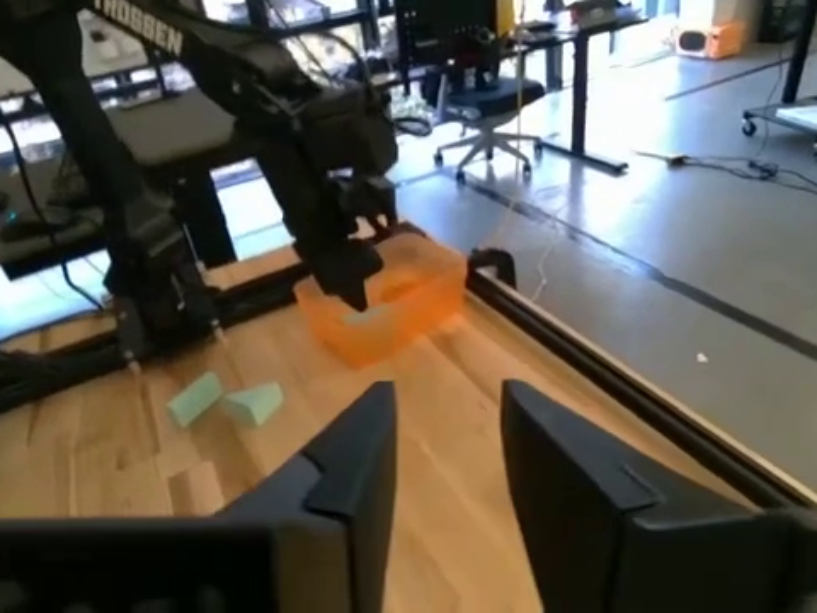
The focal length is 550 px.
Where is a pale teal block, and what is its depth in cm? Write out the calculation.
Pixel: (193, 401)
Edges: (174, 417), (218, 382)
Apparent span = sqrt((218 - 174)**2 + (417 - 382)**2) = 56 px
Physical span ~ 5.9 cm
Distance from the camera = focal length * physical span / apparent span = 550 * 5.9 / 56 = 57.9 cm
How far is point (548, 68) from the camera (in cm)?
379.3
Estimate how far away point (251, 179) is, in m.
3.311
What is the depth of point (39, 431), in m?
0.611
